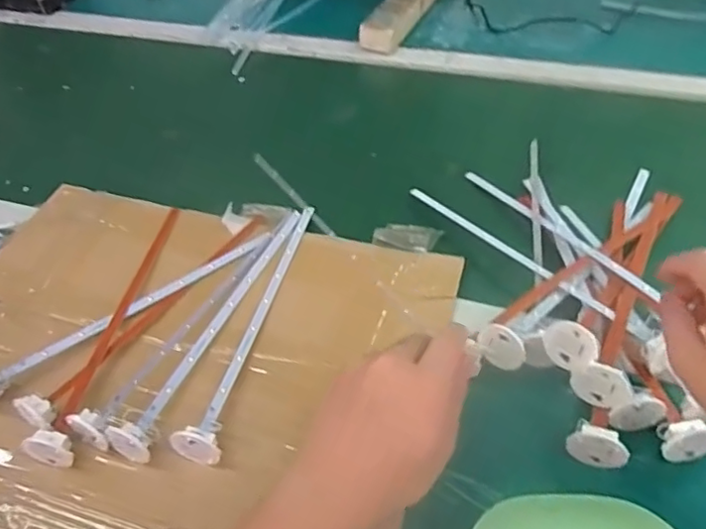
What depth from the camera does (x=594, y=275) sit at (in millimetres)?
551

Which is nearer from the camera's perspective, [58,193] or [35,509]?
[35,509]

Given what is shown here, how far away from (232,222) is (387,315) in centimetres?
20.2

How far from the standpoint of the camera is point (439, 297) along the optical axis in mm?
550

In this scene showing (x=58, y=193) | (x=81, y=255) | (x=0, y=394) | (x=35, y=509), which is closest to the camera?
(x=35, y=509)

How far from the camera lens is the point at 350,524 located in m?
0.34

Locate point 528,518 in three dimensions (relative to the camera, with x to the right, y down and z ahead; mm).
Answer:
(113, 166, 397)

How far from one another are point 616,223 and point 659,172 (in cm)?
15.6

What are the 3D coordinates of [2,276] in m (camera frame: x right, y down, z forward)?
(-0.352, 0.012, 0.579)

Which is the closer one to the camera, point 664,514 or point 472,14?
point 664,514

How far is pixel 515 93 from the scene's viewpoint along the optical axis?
767 mm

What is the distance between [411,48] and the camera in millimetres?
872

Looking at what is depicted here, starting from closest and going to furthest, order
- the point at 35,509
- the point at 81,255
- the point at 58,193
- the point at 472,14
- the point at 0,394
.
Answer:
the point at 35,509 < the point at 0,394 < the point at 81,255 < the point at 58,193 < the point at 472,14

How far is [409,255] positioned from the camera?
1.933 feet

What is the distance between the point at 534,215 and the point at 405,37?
0.43 meters

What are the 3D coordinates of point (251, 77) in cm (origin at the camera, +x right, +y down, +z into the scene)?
(-14.6, -26.7, 84.6)

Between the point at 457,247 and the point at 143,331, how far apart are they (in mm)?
309

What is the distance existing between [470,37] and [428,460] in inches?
28.42

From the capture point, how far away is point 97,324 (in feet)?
1.75

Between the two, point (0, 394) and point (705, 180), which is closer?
point (0, 394)

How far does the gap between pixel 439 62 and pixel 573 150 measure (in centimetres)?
23.4

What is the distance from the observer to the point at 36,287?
0.57 m

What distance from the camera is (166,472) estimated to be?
1.502 feet
